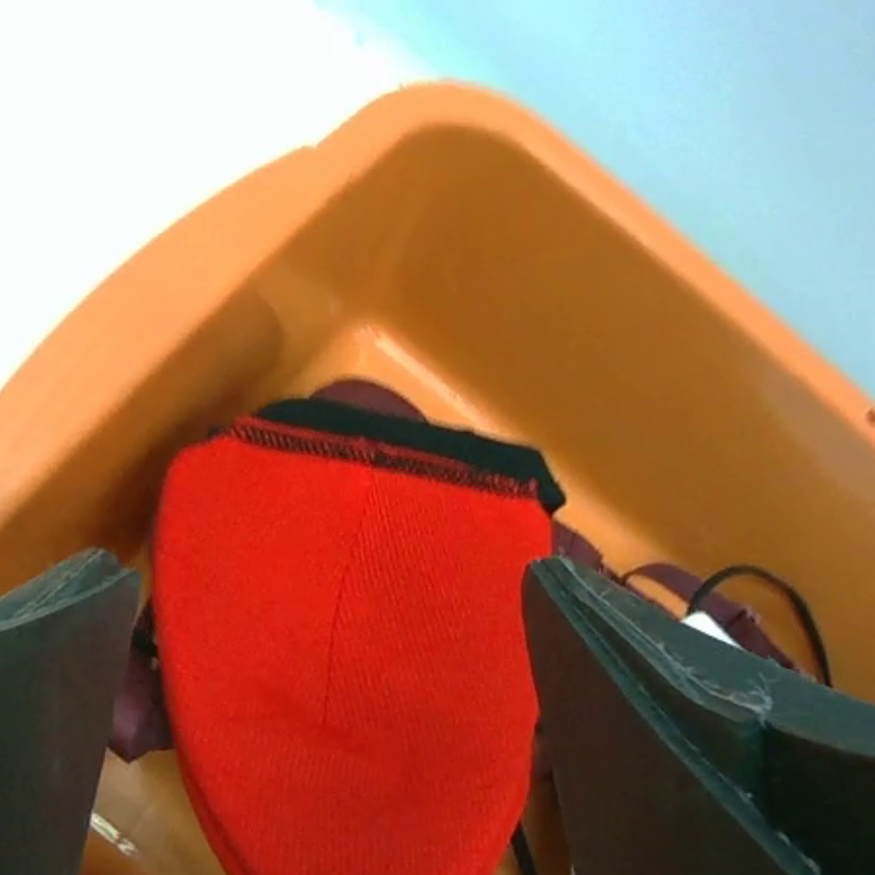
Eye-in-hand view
Is the orange bin near (691, 428) left or right of the robot hand?
Right.
camera to the orange bin near (691, 428) distance pls
In inches, please.
12.0 inches.
